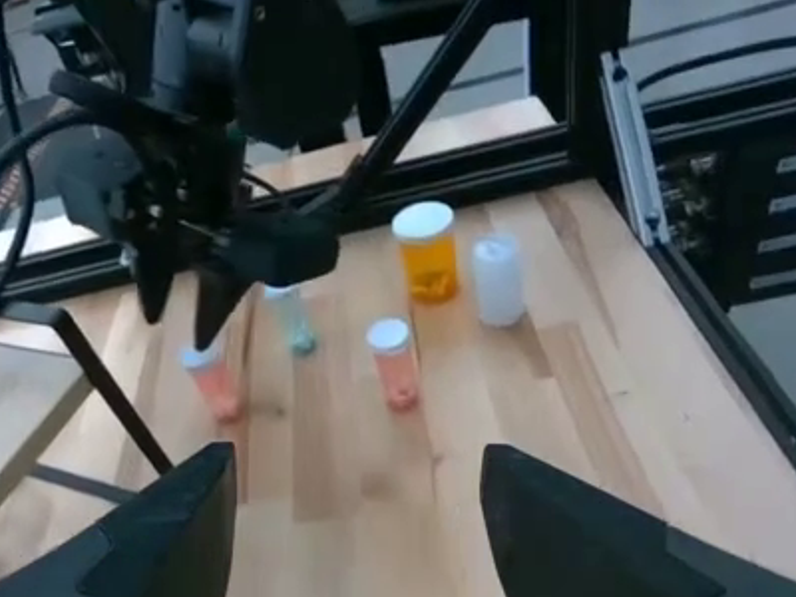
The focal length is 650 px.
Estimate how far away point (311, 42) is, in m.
0.284
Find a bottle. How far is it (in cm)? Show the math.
Position in the image: (422, 221)
Endpoints: (421, 204), (429, 301)
Span in pixels = sqrt((429 - 421)^2 + (301 - 204)^2) = 97 px
Real span: about 7.3 cm
Distance = focal length * real span / span in pixels = 650 * 7.3 / 97 = 48.9 cm
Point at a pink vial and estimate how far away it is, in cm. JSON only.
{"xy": [387, 333], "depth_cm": 39.9}
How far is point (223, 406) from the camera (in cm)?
46.2
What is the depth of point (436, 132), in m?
0.669
